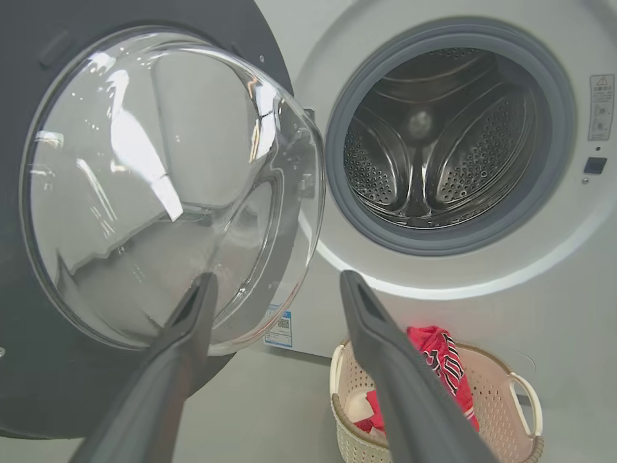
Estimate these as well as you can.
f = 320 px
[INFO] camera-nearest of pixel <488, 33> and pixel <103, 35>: pixel <103, 35>
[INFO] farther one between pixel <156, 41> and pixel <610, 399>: pixel <610, 399>
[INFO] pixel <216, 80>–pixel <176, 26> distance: 0.056 m
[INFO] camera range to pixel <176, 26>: 0.223 m
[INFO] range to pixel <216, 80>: 0.223 m
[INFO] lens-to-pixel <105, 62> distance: 0.173 m
